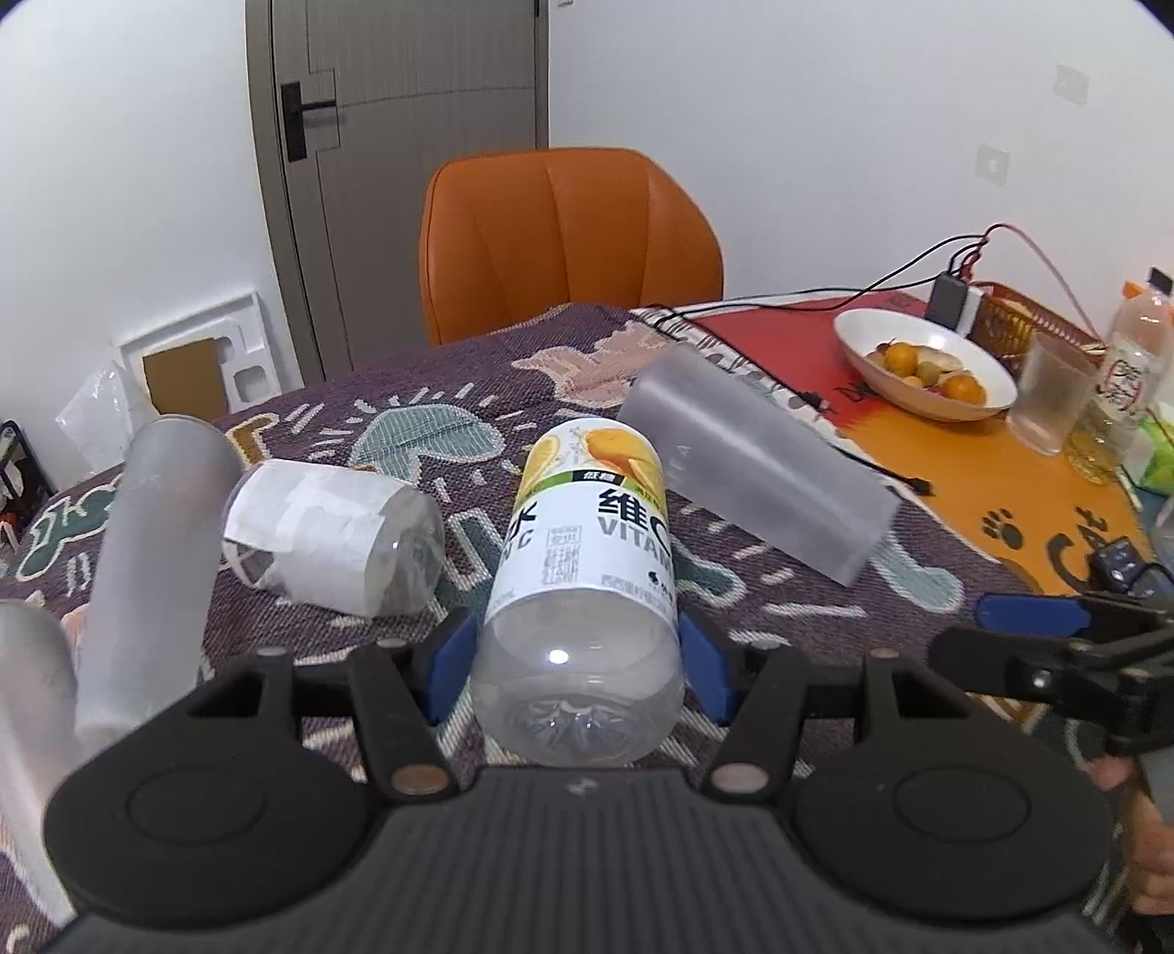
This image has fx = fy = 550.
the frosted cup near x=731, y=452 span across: 69 millimetres.
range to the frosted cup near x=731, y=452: 279 millimetres.
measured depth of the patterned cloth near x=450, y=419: 380 millimetres.
